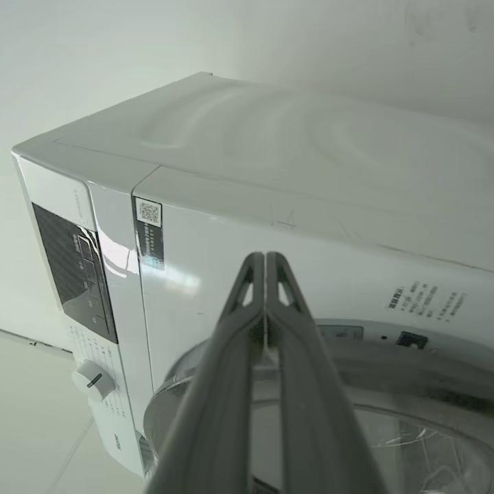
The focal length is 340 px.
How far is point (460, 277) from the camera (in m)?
0.227
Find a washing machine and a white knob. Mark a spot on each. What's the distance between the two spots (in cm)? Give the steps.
Washing machine: pixel (490, 248), depth ≈ 25.2 cm
White knob: pixel (90, 378), depth ≈ 42.5 cm
Gap across the image ≈ 42.2 cm
Depth gap = 42.5 − 25.2 = 17.3 cm
Total distance = √(gap across the image² + depth gap²) = √(42.2² + 17.3²) = 45.6 cm
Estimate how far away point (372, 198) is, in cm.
29.6
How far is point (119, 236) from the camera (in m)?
0.283
